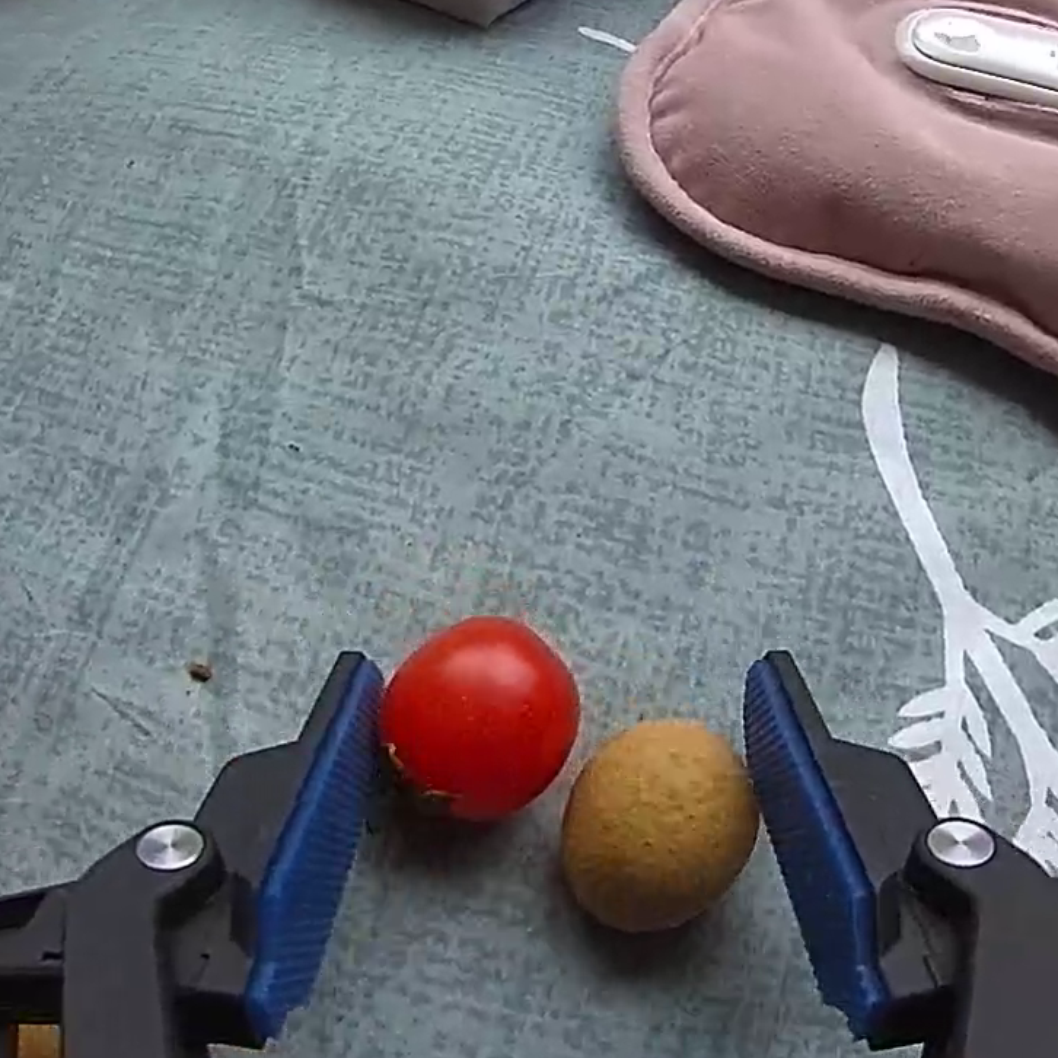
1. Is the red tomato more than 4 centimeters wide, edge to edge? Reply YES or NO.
NO.
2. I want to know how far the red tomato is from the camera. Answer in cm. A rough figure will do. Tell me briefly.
From where the picture was taken, the red tomato is about 11 centimeters away.
